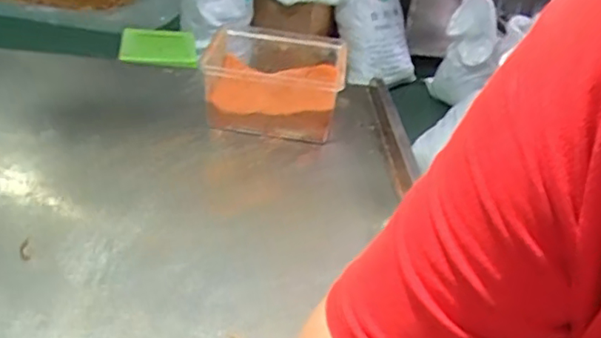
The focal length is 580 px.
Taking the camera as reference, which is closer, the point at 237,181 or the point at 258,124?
the point at 237,181

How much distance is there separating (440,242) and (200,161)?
2.902ft

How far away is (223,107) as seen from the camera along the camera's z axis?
1203 millimetres

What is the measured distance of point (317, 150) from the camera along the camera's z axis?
1235 millimetres

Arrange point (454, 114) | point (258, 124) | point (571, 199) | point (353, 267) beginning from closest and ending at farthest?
point (571, 199), point (353, 267), point (258, 124), point (454, 114)

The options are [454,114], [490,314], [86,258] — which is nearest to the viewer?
[490,314]

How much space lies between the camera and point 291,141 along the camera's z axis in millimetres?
1229

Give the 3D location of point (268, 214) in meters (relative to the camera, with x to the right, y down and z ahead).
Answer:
(-0.056, 0.079, 1.017)

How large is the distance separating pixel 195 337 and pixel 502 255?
0.598m

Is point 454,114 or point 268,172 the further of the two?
point 454,114

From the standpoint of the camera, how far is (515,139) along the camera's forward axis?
232mm

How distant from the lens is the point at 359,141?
4.275 feet

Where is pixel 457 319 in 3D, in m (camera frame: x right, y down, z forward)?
(0.072, 0.069, 0.269)

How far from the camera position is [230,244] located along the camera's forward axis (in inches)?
37.06

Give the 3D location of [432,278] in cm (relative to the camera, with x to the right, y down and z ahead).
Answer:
(6.1, 5.0, 26.9)

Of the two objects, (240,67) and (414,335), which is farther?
(240,67)

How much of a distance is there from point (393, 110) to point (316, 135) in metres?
0.193

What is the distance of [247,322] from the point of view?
0.799 m

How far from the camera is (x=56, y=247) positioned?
0.872 meters

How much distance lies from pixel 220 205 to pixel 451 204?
76.7 centimetres

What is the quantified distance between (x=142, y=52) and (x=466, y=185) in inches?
77.29

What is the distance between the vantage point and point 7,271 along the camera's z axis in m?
0.832

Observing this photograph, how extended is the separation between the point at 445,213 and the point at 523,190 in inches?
1.70
